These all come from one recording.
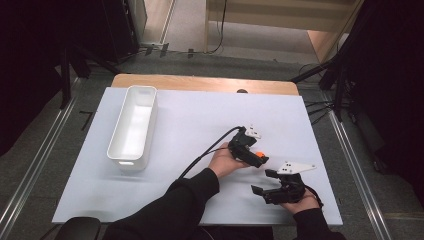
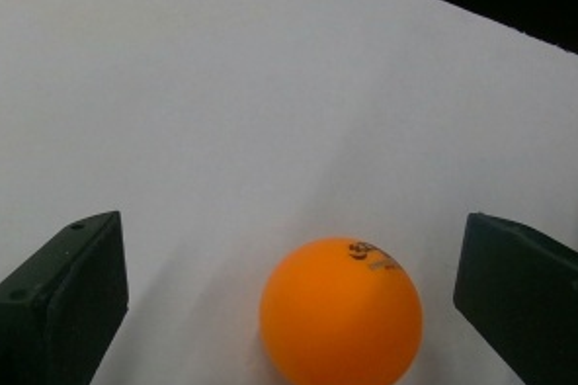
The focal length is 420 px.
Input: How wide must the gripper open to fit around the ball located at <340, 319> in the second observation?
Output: 0.038 m
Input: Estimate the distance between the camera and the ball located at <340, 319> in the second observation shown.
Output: 0.091 m
